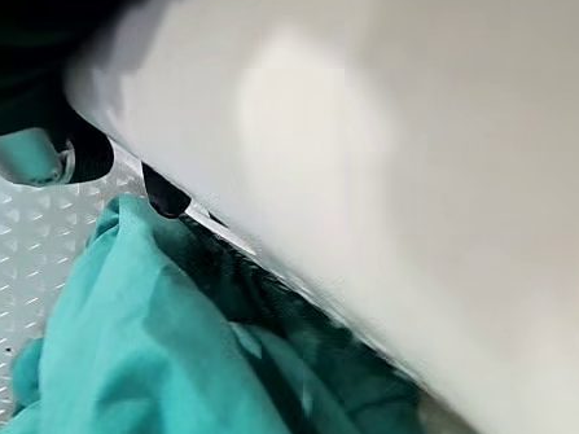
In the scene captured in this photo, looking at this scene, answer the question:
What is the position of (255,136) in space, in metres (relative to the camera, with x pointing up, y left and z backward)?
(0.014, 0.006, -0.070)

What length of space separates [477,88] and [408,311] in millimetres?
34

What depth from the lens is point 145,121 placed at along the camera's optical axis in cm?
8.0

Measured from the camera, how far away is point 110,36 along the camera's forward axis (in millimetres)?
76

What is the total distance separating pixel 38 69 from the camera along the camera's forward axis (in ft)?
0.260

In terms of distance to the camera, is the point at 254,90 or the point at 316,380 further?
the point at 316,380

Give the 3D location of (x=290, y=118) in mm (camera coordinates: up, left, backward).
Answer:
(17, 0, -70)

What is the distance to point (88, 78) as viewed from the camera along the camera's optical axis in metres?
0.083

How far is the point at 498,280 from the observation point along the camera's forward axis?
0.060 m

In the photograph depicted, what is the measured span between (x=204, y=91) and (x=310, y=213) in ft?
0.093

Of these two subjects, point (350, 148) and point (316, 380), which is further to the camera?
point (316, 380)

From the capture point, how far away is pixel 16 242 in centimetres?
16.8

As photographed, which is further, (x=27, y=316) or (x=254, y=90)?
(x=27, y=316)

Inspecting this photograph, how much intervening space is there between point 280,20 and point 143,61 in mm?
28

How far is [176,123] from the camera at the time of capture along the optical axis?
2.99 inches

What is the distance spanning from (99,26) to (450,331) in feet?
0.268

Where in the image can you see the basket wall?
(430, 136)

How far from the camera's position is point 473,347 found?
6.4cm
